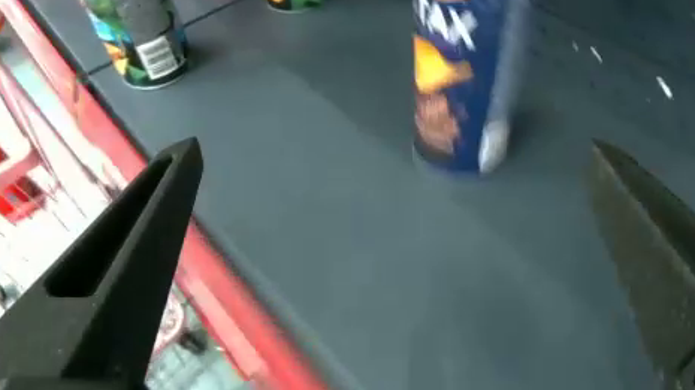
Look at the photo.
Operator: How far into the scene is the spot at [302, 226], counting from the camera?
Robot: Maybe 320mm.
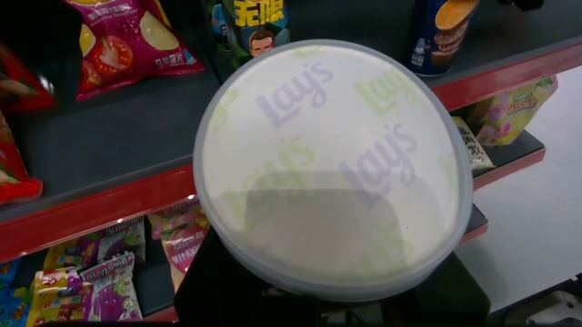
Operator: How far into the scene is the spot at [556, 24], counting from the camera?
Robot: Maybe 467mm.
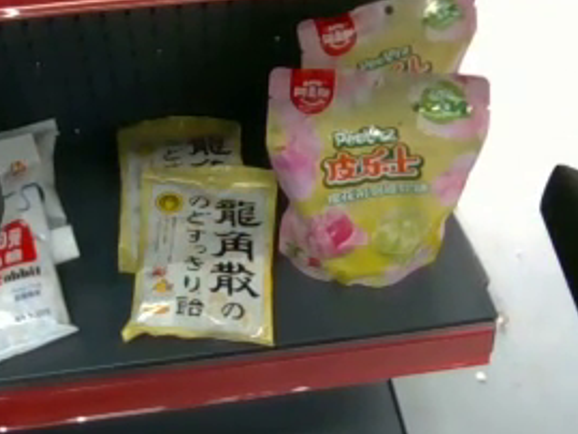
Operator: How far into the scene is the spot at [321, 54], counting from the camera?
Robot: Maybe 579mm.
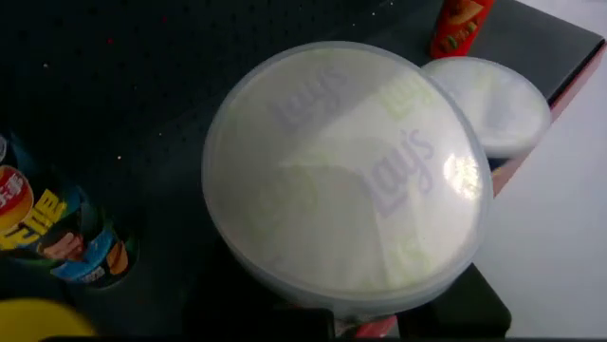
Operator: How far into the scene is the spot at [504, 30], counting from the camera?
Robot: Maybe 567mm.
